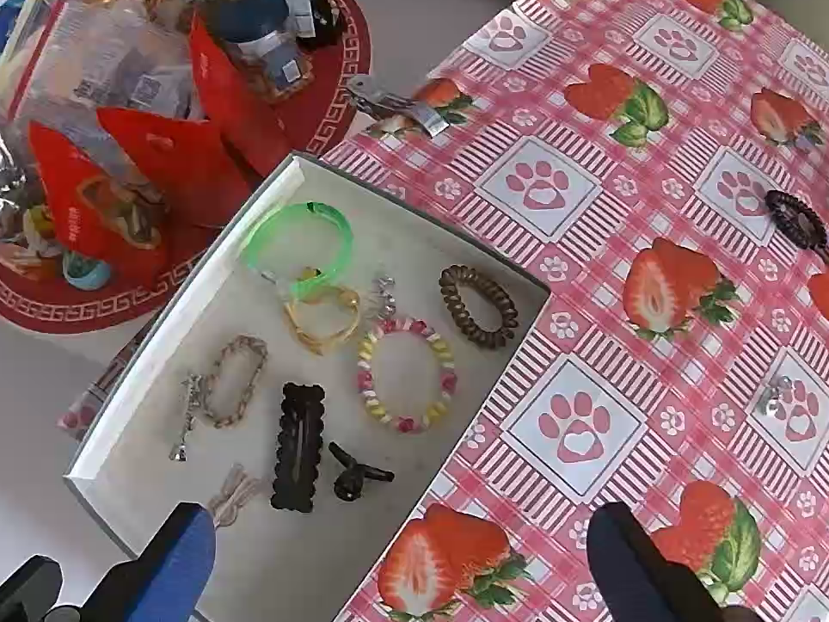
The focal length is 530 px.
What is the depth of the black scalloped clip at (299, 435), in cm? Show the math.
Physical size ≈ 7.9 cm
Endpoints: (292, 509), (305, 385)
Size in pixels = √((305 − 292)² + (509 − 385)²) = 125 px
Distance from the camera = focal length × physical size / size in pixels = 530 × 7.9 / 125 = 33.5 cm
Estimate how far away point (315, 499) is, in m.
0.327
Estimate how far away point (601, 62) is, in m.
0.391
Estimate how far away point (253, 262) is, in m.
0.360
